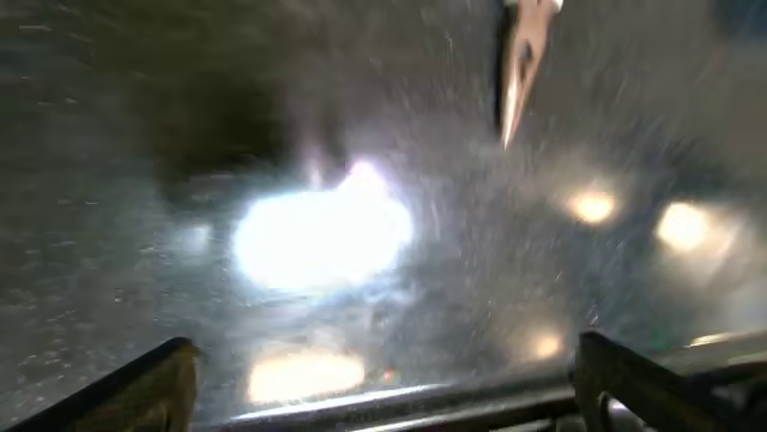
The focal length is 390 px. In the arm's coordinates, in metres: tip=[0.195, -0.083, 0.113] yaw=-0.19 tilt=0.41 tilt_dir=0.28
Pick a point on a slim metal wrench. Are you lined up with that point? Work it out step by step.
Slim metal wrench: pixel (525, 47)
Spot straight below the gripper: (311, 233)
Error right in the picture ≈ 0.105 m
Error up in the picture ≈ 0.087 m
Picture right, in the arm's axes = (cos(yaw), sin(yaw)) = (cos(-0.19), sin(-0.19)) = (0.982, -0.189)
Picture up, in the arm's axes = (-sin(yaw), cos(yaw)) = (0.189, 0.982)
Move = error right · picture right + error up · picture up = 0.105 · (0.982, -0.189) + 0.087 · (0.189, 0.982) = (0.120, 0.066) m
Goal = tip + move = (0.195, -0.083) + (0.120, 0.066) = (0.315, -0.017) m
Length of the move = √(0.120² + 0.066²) = 0.137 m
Lined up (within 0.02 m)? 0.137 ≥ 0.02, so no
